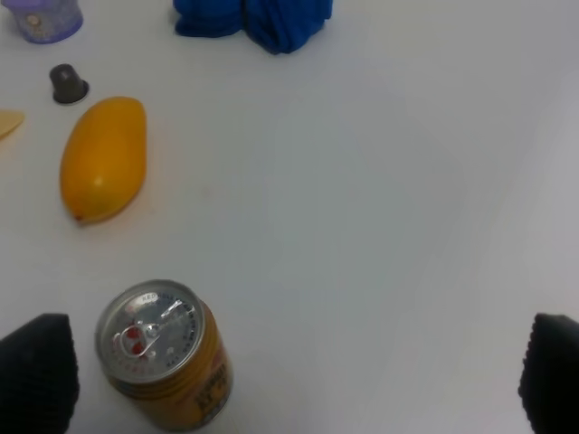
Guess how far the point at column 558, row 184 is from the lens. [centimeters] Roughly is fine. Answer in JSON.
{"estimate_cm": 45}
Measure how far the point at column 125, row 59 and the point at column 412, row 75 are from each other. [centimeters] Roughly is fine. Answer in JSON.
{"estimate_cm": 29}
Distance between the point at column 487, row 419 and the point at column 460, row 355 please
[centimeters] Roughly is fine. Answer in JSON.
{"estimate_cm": 4}
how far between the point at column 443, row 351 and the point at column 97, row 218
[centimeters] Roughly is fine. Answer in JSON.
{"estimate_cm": 28}
